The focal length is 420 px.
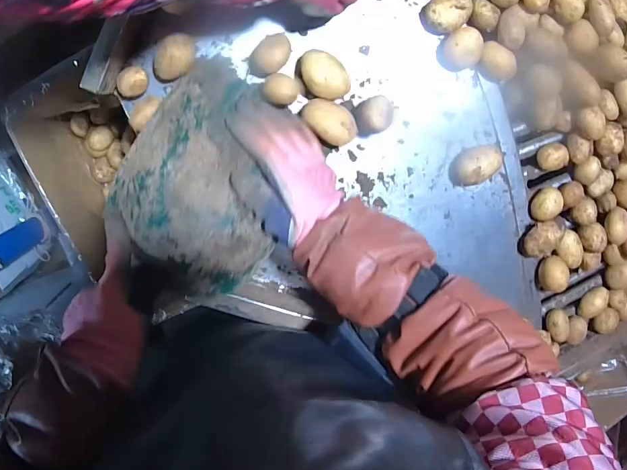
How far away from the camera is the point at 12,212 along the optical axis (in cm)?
78.9

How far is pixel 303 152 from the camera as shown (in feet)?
1.317

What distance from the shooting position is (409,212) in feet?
1.687

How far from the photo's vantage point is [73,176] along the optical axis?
644 millimetres

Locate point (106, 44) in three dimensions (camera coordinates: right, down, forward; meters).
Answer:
(-0.213, -0.209, 0.369)

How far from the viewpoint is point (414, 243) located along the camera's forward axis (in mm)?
376

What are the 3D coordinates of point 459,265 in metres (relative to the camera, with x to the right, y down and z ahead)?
(0.204, 0.040, 0.546)

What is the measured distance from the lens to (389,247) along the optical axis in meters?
0.372

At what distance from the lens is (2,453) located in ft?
0.813

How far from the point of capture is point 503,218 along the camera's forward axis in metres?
0.524

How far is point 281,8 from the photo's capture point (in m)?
0.419

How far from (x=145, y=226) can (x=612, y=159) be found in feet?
1.996

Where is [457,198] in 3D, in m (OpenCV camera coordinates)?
(0.188, -0.047, 0.514)
